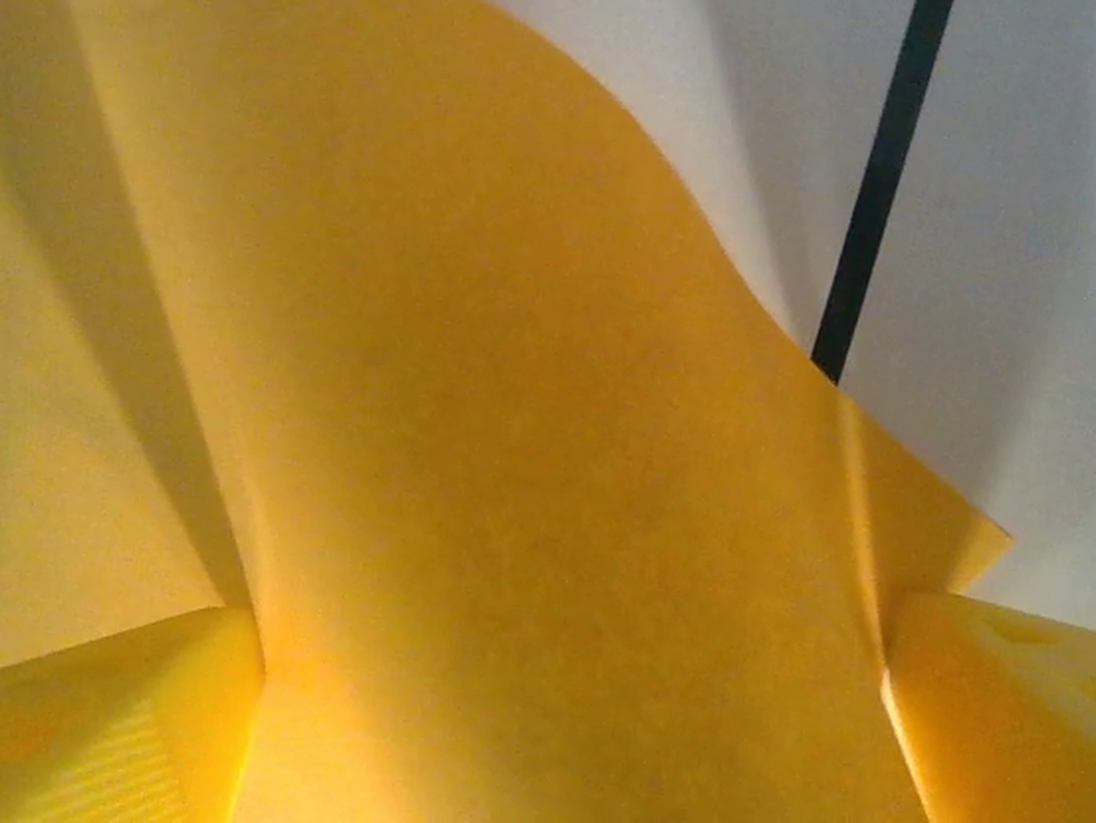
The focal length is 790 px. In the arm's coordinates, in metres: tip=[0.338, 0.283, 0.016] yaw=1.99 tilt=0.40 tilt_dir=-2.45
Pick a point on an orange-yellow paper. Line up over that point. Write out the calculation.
Orange-yellow paper: at (581, 554)
Where the gripper would land: (570, 639)
Offset right in the image ≈ 0.001 m
Offset up in the image ≈ 0.010 m
Image right, in the arm's axes = (cos(yaw), sin(yaw)) = (cos(1.99), sin(1.99)) = (-0.407, 0.913)
Image up, in the arm's axes = (-sin(yaw), cos(yaw)) = (-0.913, -0.407)
Move = offset right × image right + offset up × image up = 0.001 × (-0.407, 0.913) + 0.010 × (-0.913, -0.407) = (-0.010, -0.003) m
New position = tip + move = (0.338, 0.283) + (-0.010, -0.003) = (0.328, 0.280) m
Distance to move = √((-0.010)² + (-0.003)²) = 0.010 m
Lined up already (within 0.02 m)? 0.010 < 0.02, so yes
